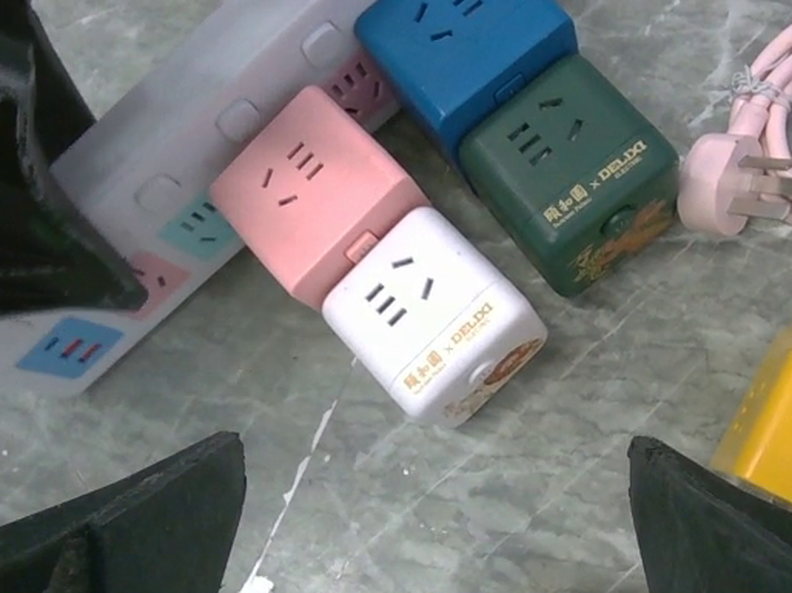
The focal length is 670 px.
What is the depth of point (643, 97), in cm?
28.0
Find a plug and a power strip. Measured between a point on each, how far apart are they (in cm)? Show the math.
Plug: at (430, 316), depth ≈ 22.7 cm
Power strip: at (271, 46), depth ≈ 23.3 cm
Offset across the image ≈ 11.0 cm
Depth offset = 23.3 − 22.7 = 0.6 cm
Distance = √(offset across the image² + depth offset²) = √(11.0² + 0.6²) = 11.0 cm
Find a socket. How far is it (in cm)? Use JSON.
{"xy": [567, 157], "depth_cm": 22.3}
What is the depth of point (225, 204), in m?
0.25
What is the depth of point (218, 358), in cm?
31.1
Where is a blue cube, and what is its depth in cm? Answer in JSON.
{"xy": [458, 50], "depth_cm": 22.9}
